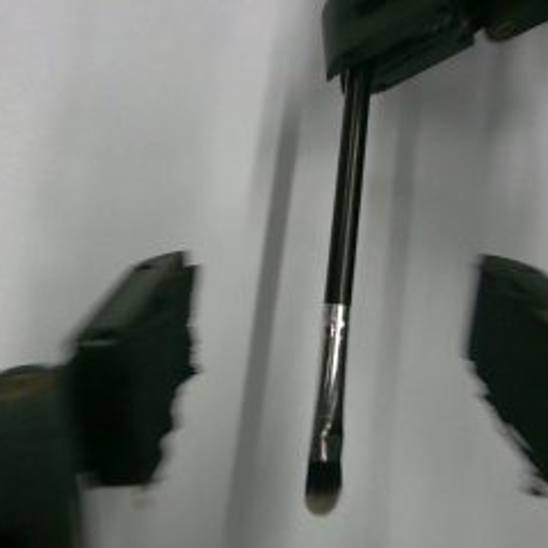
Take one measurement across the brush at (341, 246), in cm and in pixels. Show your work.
Physical span ≈ 12.0 cm
Endpoints: (321, 515), (355, 68)
Span in pixels = √((355 - 321)² + (515 - 68)²) = 448 px
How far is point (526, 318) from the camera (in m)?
0.081
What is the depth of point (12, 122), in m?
0.208
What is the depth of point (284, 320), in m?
0.196
